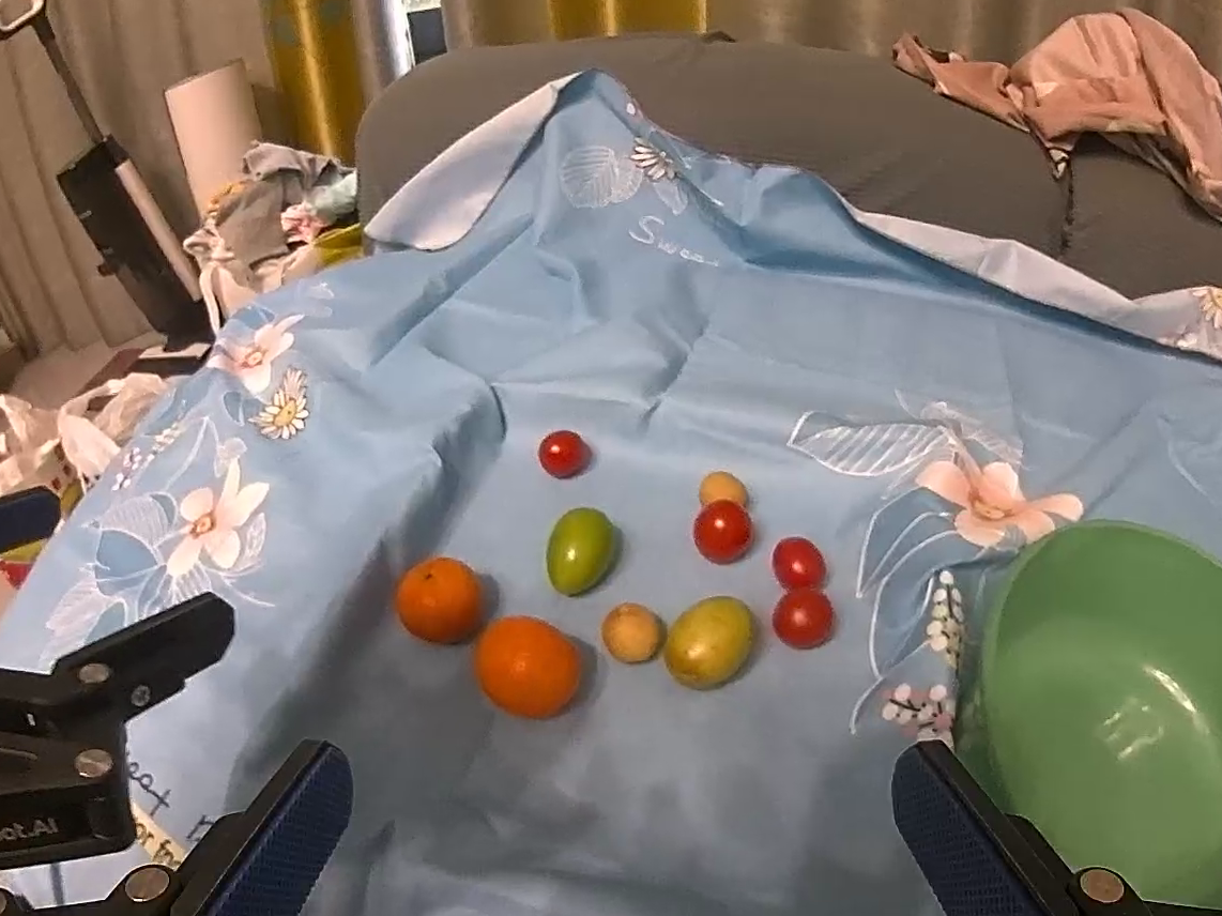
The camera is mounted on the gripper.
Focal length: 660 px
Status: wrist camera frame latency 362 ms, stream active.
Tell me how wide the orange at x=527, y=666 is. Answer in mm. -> 47 millimetres
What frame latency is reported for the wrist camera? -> The reported frame latency is 362 ms.
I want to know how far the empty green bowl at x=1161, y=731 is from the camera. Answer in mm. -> 246 millimetres
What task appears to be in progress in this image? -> The task appears to be picking up the fruit-like items, probably to place them in the green bowl.
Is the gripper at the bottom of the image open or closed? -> The gripper is open.
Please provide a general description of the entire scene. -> Several round and oval items resembling fruit, in red, orange, green, yellow and tan, lie on a blue floral cloth, with a green bowl at the right. Black gripper parts are visible along the left and lower edges. Behind the cloth are a dark grey sofa with a pink garment on it, curtains and assorted household items.
